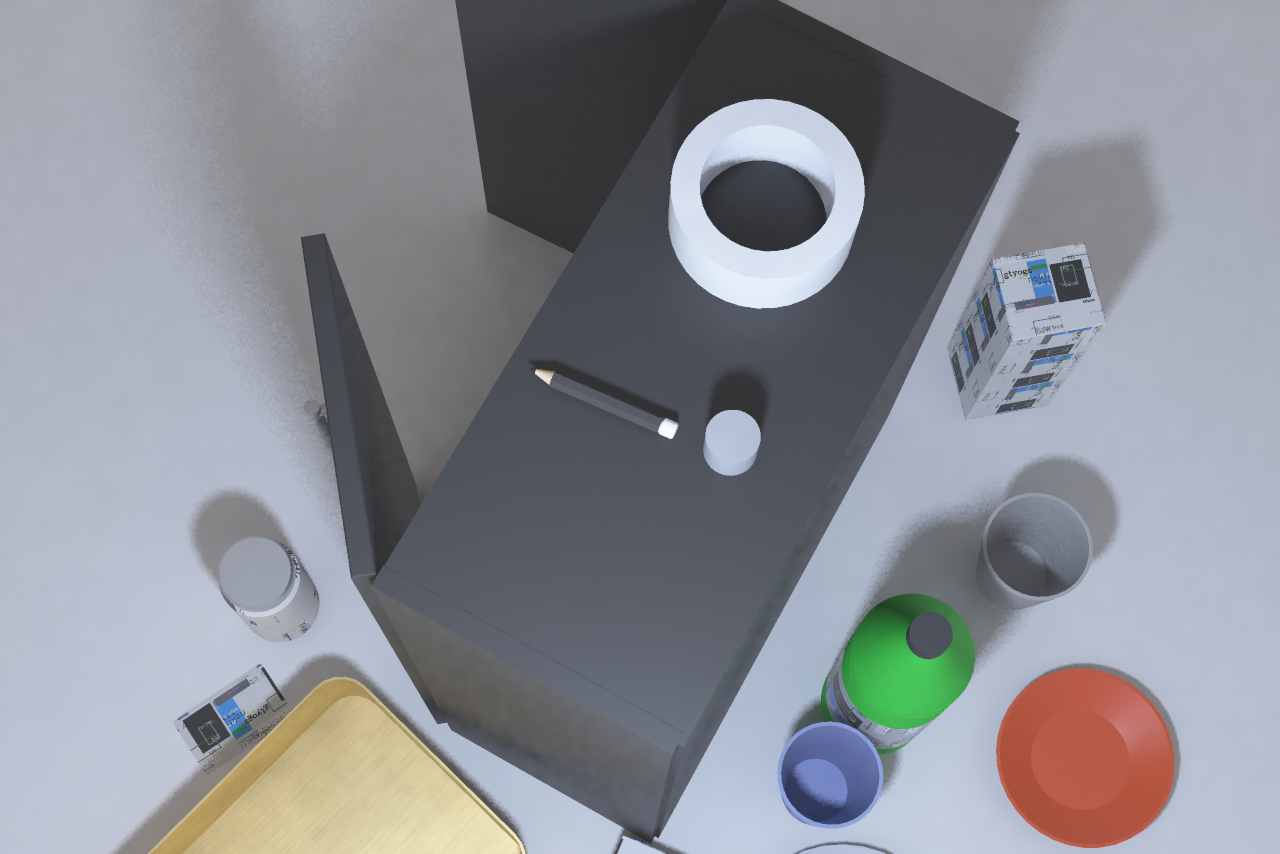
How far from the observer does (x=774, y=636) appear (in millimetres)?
1684

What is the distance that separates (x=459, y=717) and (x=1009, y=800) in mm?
467

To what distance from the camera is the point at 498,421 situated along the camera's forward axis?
112.9cm

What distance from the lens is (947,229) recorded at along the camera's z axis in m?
1.165

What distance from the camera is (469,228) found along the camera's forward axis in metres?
1.783

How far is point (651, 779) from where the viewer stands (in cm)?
123.0

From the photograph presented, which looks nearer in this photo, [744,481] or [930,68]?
[744,481]

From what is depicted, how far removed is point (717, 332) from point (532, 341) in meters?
0.106

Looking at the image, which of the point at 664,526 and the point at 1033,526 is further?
the point at 1033,526

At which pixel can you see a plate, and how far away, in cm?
[1085,758], 165.5 cm

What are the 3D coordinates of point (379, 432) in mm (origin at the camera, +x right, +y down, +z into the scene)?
(-174, 4, 1341)

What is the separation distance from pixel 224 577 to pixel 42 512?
243mm

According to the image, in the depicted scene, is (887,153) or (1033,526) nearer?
(887,153)

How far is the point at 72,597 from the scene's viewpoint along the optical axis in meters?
1.685

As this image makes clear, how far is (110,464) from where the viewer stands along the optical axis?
1.717 meters

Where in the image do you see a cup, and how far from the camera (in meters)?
(829, 775), 1.648 meters

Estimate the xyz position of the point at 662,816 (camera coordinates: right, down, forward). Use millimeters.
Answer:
(16, 284, 1462)

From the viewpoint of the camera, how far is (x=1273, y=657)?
168.5 centimetres

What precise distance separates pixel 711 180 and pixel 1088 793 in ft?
2.390
